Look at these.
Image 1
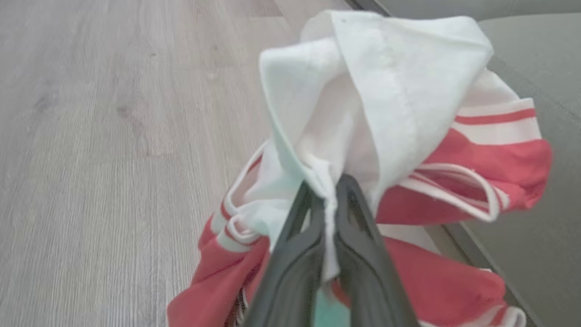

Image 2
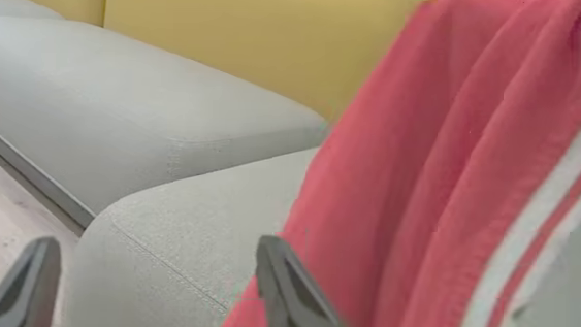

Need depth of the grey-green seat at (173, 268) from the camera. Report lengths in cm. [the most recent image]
52.9
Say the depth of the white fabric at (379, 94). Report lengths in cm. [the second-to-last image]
10.0
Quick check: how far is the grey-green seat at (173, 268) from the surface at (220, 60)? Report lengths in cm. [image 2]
113.4
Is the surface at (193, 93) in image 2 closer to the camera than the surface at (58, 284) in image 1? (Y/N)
N.
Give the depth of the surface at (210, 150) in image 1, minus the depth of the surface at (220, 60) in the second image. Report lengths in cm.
-78.9
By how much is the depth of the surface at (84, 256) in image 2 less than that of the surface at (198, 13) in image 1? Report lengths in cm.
63.4
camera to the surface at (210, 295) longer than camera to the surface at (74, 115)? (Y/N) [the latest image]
N.
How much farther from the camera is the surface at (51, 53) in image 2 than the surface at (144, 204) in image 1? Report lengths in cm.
52.3
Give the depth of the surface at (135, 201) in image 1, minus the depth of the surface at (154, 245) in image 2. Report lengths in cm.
13.1
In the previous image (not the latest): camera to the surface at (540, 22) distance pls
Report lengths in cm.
50.7
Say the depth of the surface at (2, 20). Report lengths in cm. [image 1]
112.0
